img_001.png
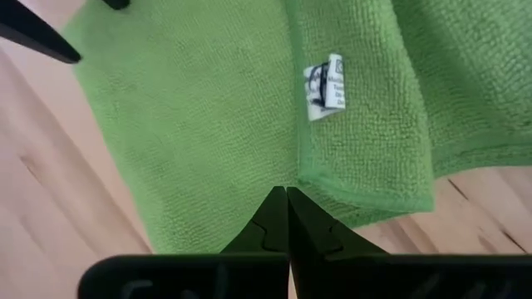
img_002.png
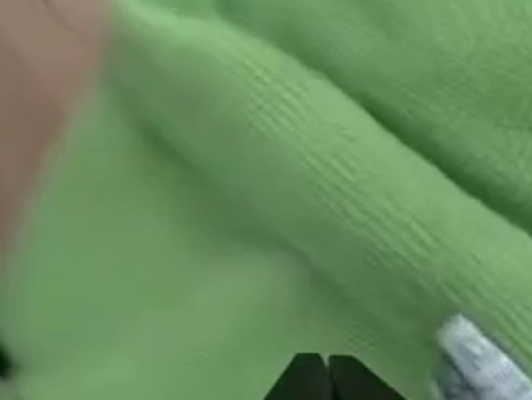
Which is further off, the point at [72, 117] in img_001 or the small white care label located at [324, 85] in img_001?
the point at [72, 117] in img_001
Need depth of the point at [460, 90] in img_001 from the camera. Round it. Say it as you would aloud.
eleven centimetres
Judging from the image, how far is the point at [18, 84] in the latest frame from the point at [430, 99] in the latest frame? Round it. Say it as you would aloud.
ten centimetres
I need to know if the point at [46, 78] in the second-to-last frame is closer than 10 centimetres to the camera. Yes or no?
no
